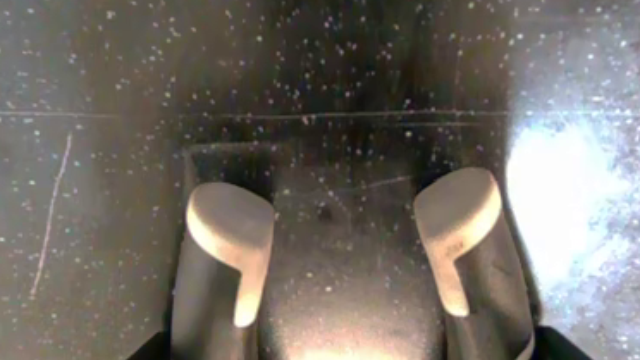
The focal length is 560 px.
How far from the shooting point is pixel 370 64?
0.257 ft

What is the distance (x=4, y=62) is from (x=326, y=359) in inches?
2.68

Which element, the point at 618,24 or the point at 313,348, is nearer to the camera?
the point at 618,24

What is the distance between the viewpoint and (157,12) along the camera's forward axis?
0.076 m

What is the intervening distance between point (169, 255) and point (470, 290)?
0.154 ft

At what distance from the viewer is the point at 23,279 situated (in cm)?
9.2

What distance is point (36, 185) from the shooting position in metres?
0.085

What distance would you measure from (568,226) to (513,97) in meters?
0.024

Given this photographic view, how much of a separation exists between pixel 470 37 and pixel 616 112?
0.026 m

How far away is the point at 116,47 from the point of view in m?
0.078

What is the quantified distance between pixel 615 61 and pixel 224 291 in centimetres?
6.4

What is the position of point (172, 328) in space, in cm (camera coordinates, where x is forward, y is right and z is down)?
(8.3, -2.1, 2.2)

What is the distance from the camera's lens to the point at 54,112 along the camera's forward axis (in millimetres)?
81

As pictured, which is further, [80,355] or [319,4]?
[80,355]

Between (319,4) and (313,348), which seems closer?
(319,4)

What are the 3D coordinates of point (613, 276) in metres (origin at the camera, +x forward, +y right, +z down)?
(0.092, 0.049, 0.016)

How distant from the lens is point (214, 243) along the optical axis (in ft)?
0.250

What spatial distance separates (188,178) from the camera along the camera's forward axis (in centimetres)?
8.5

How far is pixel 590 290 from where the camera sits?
0.093 m

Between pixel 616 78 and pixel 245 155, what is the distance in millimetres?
56

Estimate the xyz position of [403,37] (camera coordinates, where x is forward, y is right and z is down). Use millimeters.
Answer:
(77, 12, -20)
